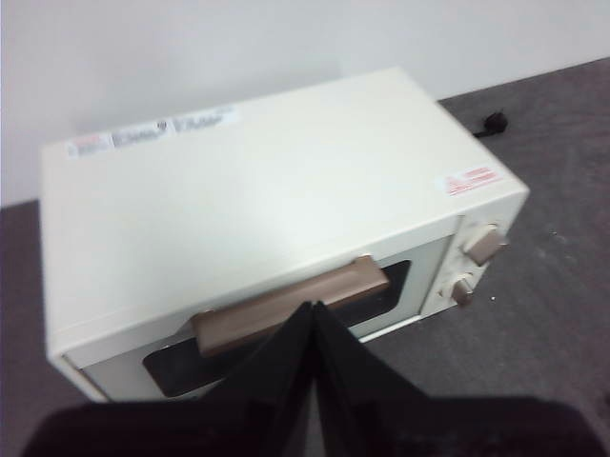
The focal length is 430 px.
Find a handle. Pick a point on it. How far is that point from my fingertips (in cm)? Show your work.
Where the fingertips would meet: at (315, 333), depth ≈ 12.3 cm
Handle: at (223, 328), depth ≈ 27.8 cm
Ahead = object depth − fingertip depth = 27.8 − 12.3 = 15.5 cm
Right of the fingertips ≈ -5.8 cm
Down from the fingertips ≈ 3.4 cm
Distance = √(ahead² + right² + down²) = √(15.5² + (-5.8)² + 3.4²) = 16.9 cm
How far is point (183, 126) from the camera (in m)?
0.391
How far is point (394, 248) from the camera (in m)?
0.329
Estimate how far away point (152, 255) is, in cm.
29.7
